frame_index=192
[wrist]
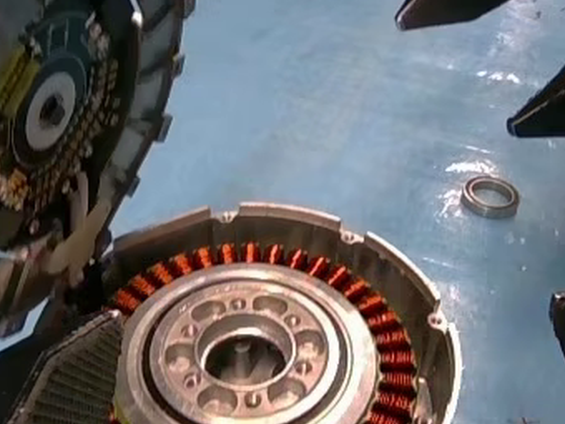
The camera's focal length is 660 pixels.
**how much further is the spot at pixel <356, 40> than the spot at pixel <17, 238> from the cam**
21.7 cm

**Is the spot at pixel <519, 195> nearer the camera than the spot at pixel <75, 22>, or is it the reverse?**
the spot at pixel <75, 22>

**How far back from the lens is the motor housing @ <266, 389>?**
13.9 cm

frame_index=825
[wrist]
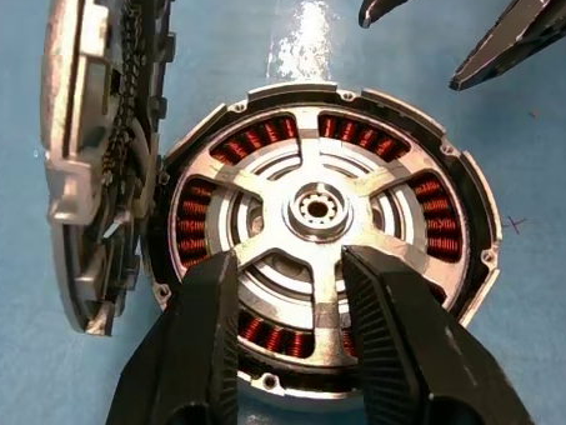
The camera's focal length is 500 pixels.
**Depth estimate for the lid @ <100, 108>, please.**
6.9 cm

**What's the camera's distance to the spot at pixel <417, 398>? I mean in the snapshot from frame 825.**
6.6 cm

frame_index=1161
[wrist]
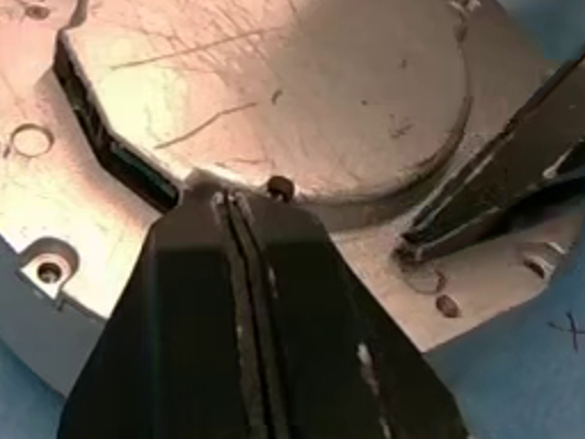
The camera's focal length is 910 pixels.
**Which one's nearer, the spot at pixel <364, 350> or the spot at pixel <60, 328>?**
the spot at pixel <364, 350>

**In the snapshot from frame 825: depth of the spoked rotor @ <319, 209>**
12.8 cm

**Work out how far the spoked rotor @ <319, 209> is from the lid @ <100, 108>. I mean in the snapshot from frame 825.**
7.0 cm

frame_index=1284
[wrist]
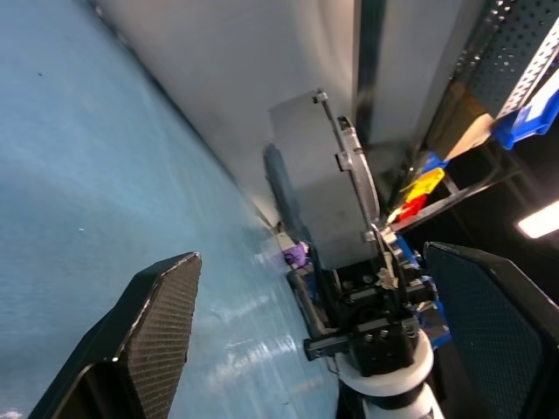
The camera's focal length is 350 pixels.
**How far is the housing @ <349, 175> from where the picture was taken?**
13.6 cm

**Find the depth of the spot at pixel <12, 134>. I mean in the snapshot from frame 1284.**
17.7 cm

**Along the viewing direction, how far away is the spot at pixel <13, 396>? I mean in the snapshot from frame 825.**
13.5 cm

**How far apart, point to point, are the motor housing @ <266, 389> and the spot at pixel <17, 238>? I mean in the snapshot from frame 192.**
6.0 cm

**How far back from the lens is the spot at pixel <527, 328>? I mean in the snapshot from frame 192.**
19.4 cm

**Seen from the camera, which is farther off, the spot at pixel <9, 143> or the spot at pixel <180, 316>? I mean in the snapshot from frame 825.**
the spot at pixel <9, 143>

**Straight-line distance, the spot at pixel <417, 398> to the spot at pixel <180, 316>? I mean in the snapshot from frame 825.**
3.6 cm

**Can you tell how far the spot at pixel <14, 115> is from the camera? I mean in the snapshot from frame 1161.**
10.9 cm

